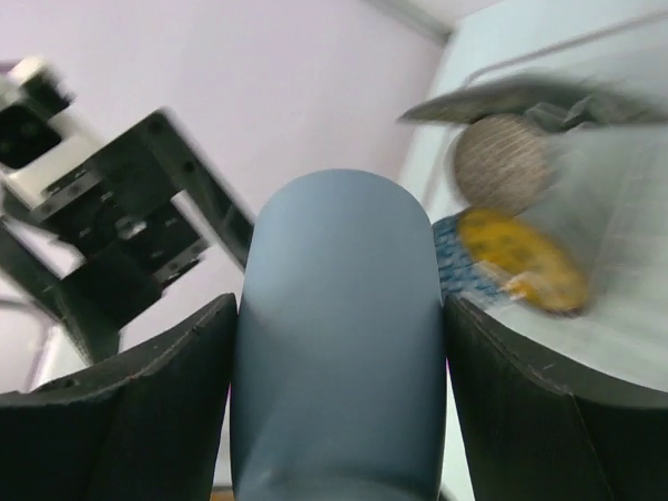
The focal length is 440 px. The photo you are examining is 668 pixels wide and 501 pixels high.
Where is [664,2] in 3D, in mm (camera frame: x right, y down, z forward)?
(341, -256, 435)

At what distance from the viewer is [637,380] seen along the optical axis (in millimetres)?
362

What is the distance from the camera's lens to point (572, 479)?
0.06 metres

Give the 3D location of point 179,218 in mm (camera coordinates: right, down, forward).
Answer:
(-110, -23, 310)

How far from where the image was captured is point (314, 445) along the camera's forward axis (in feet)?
0.33

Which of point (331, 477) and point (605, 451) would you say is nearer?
point (605, 451)

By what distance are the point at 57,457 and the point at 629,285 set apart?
1.490 feet

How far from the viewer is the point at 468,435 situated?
4.26 inches

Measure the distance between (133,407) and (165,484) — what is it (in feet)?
0.08

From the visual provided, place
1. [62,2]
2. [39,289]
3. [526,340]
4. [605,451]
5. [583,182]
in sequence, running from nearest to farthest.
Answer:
[605,451] < [526,340] < [39,289] < [583,182] < [62,2]

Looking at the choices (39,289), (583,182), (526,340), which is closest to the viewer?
(526,340)

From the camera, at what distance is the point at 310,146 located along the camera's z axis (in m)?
0.83

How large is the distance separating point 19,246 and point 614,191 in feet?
1.65

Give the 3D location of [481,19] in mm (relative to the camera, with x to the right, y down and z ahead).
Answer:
(255, -402, 740)

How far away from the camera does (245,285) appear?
140mm

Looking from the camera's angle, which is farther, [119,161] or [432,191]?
[432,191]

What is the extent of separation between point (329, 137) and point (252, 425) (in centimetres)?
77.5

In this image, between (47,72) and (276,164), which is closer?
(47,72)

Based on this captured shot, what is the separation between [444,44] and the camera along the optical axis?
87.2 centimetres

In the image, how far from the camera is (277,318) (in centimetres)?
11.9

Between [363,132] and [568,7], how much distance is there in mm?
401

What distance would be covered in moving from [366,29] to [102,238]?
699 mm

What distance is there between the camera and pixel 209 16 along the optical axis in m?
0.72
